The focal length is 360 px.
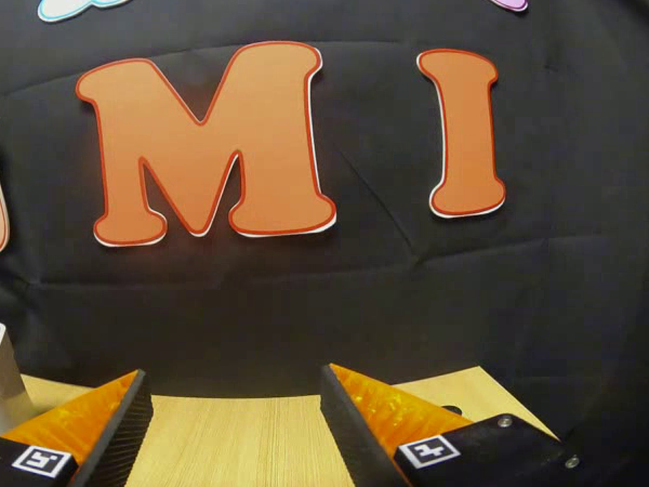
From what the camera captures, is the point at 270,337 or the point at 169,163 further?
the point at 270,337

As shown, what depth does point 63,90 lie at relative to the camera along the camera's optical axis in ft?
1.289

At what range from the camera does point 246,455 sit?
450mm

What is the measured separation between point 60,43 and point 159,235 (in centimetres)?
43.0

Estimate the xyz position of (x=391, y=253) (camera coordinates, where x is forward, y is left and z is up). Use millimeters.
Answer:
(579, -113, -20)

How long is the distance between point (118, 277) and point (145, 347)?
16.0 centimetres

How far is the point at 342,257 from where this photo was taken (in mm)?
563

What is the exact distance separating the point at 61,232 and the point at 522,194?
33.22 inches

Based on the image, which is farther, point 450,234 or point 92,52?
point 450,234

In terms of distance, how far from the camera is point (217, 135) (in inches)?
18.21

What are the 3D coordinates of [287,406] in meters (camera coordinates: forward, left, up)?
(0.595, 0.050, -0.349)

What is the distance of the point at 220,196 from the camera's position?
48.6 cm

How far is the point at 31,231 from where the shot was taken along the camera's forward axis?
431 mm

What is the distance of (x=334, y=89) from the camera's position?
48.3 centimetres

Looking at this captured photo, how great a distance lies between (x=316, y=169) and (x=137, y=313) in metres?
0.400

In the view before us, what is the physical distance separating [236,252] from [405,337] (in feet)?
1.197

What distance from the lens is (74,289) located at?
0.472 metres

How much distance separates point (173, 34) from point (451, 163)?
51.1 centimetres

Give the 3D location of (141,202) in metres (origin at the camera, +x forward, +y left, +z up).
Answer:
(0.465, 0.272, 0.068)

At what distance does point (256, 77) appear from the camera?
0.452 metres
